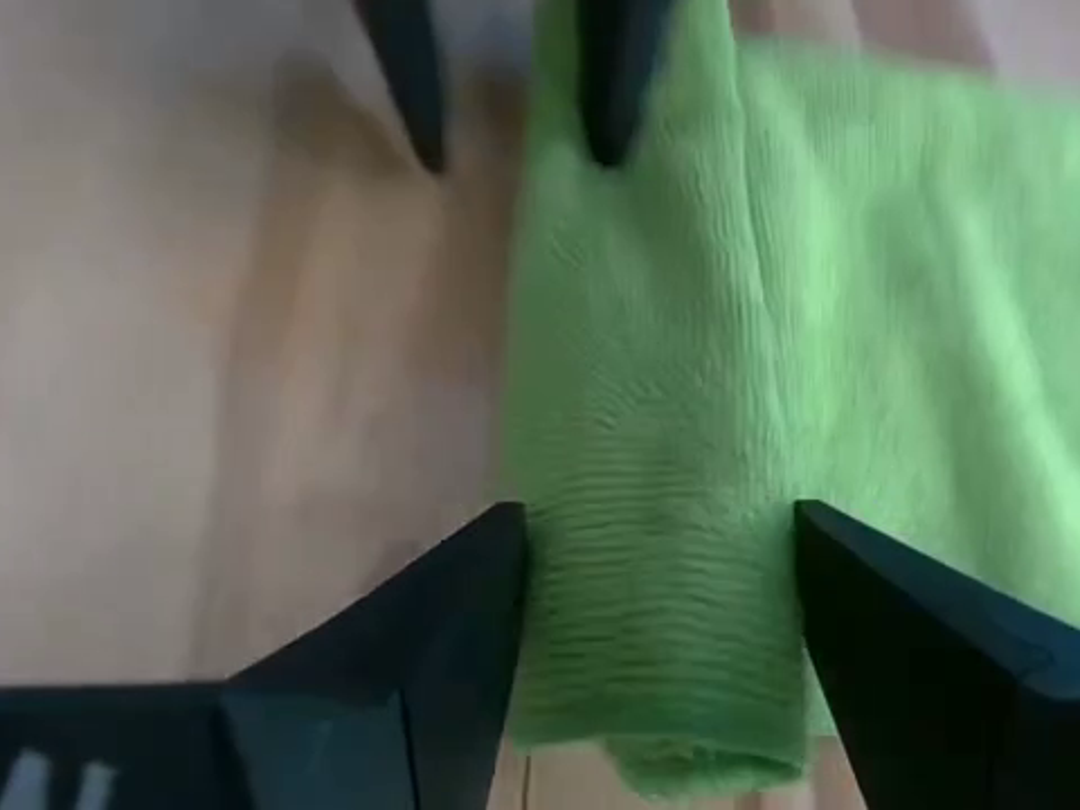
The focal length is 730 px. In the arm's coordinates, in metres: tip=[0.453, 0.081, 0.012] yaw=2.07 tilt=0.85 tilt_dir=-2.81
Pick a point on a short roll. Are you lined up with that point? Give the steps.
Short roll: pixel (653, 563)
Going straight down, the gripper lands at: (661, 532)
Gap right in the image: about -0.004 m
Gap up in the image: about -0.007 m
Image right, in the arm's axes = (cos(yaw), sin(yaw)) = (cos(2.07), sin(2.07)) = (-0.479, 0.878)
Image up, in the arm's axes = (-sin(yaw), cos(yaw)) = (-0.878, -0.479)
Move = gap right * image right + gap up * image up = -0.004 * (-0.479, 0.878) + (-0.007) * (-0.878, -0.479) = (0.008, 0.000) m
Goal = tip + move = (0.453, 0.081) + (0.008, 0.000) = (0.461, 0.081) m
Length of the move = sqrt(0.008^2 + 0.000^2) = 0.008 m
Lined up (within 0.02 m)? 0.008 < 0.02, so yes
